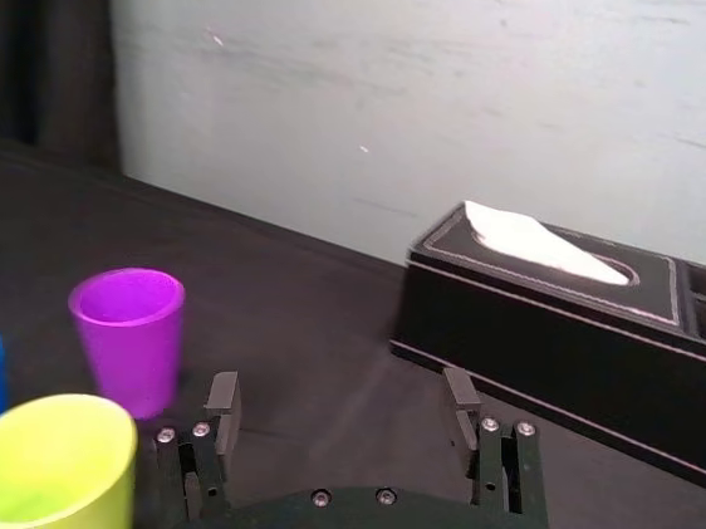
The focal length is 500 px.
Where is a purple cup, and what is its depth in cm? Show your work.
Position in the image: (131, 336)
Edge pixels: (82, 341), (182, 346)
Size in pixels = √((182 − 82)² + (346 − 341)²) = 100 px
Physical size ≈ 5.9 cm
Depth = focal length × physical size / size in pixels = 500 × 5.9 / 100 = 29.5 cm
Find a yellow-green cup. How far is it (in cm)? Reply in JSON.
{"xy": [48, 465], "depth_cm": 22.0}
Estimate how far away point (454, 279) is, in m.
0.348
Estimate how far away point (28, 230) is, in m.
0.551
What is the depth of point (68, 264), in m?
0.492
